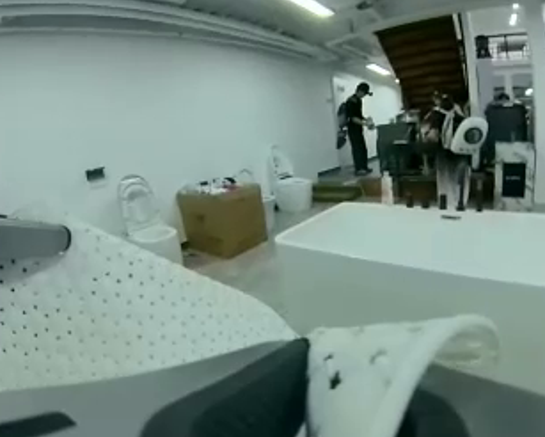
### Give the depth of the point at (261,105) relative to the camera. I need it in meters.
3.972 meters

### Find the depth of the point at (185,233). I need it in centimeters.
328.3 centimeters

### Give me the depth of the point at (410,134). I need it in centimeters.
368.0 centimeters

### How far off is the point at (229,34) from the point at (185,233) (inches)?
104.9 inches

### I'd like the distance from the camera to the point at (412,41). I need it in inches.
145.8 inches

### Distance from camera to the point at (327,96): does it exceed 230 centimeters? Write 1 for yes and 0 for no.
1

